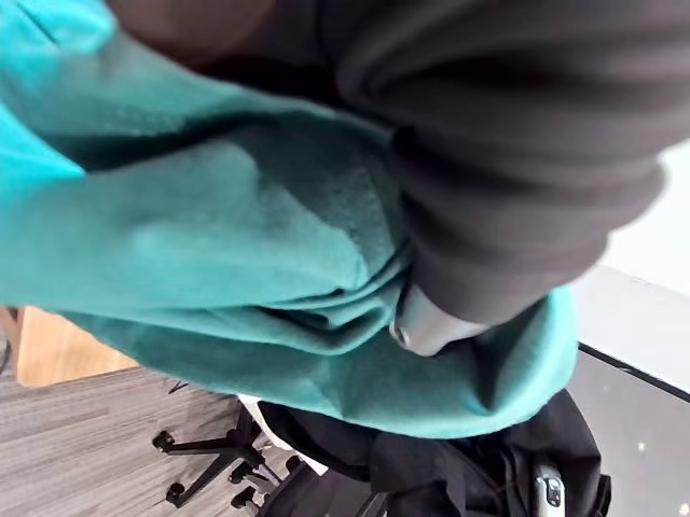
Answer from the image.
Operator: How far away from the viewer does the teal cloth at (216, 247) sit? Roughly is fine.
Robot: 7 centimetres
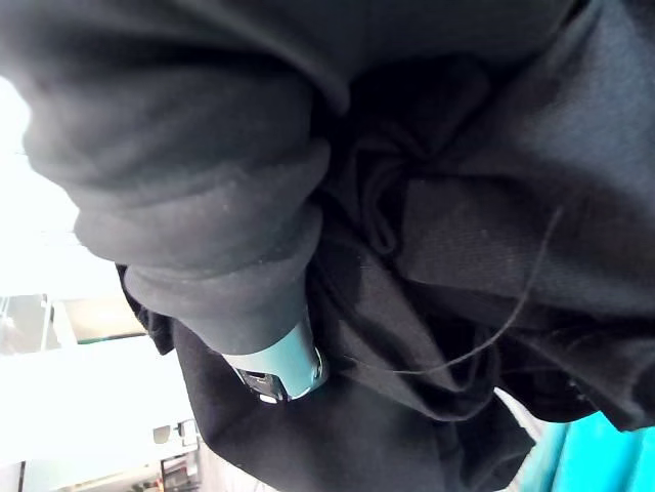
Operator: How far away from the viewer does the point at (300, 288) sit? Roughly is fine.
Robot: 8 centimetres
